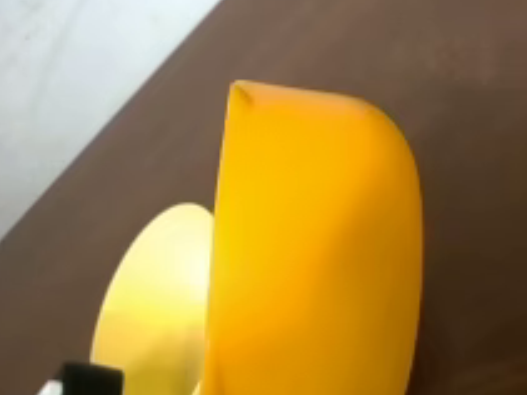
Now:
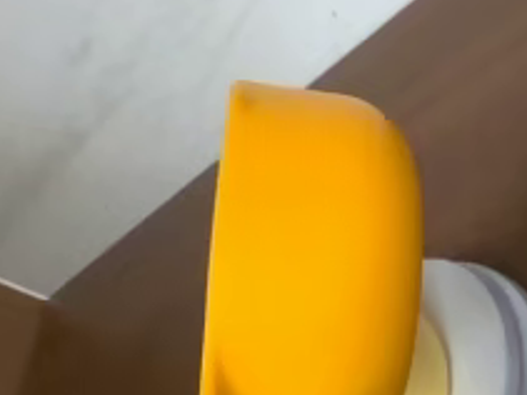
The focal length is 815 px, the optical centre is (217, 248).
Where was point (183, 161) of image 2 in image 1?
[27, 180]
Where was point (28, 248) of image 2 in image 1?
out of view
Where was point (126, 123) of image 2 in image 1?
out of view
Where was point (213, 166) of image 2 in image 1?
[55, 182]
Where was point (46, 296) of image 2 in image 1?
out of view
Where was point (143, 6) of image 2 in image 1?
out of view
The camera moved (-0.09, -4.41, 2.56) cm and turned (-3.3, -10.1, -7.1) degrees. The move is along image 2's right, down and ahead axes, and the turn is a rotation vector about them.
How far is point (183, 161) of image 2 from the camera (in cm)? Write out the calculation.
Same point in image 1: (27, 180)
Lens distortion: small
Corrected for the turn = (27, 180) rotated by (3.3, 10.1, 7.1) degrees = (185, 121)
Disparity in y = 121 - 161 = -40 px
Pixels from centre = 121 - 248 = -127 px
Depth = (focal length × move down - pixels from centre × move ahead) / disparity = (815 × (-4.41) - (-127) × 2.56) / (-40) = (-3594.15 - (-325.12)) / (-40) = -3269.03 / (-40) = 81.7 cm
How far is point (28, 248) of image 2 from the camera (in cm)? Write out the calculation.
Same point in image 1: out of view, so can't triangulate
Estimated depth ≈ 105.7 cm
